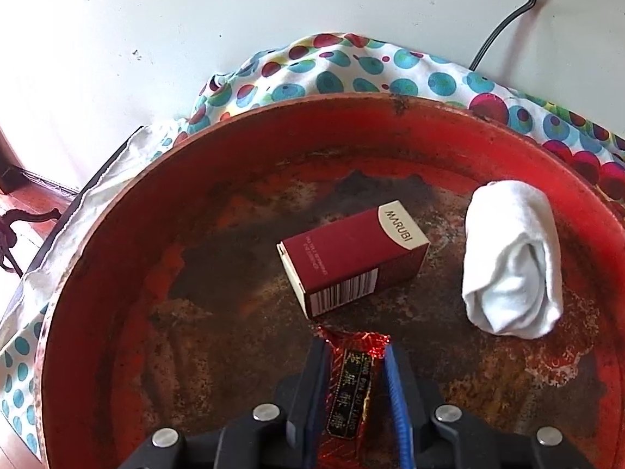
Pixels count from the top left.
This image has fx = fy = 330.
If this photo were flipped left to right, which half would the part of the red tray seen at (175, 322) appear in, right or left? right
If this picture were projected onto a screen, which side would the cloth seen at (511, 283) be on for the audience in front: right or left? right
